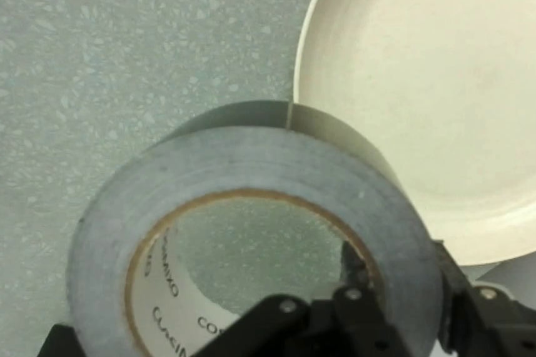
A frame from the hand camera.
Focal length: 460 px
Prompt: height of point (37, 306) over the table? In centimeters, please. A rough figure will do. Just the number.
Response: 0

